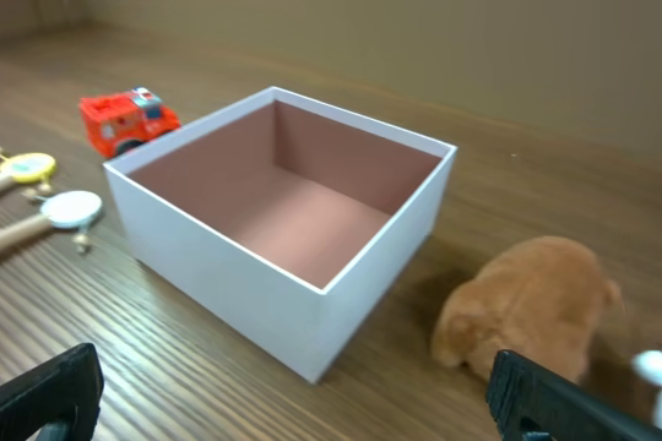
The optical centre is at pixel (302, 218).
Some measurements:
Question: With x right, y down, z forward as the camera axes, give the position of the red toy truck relative to the gripper's fingertips in cm.
Answer: (-17.9, -14.0, 31.2)

Question: camera frame (x right, y down, z forward): where is the brown plush relative to the fingertip point, in cm?
Answer: (12.3, 1.4, 11.9)

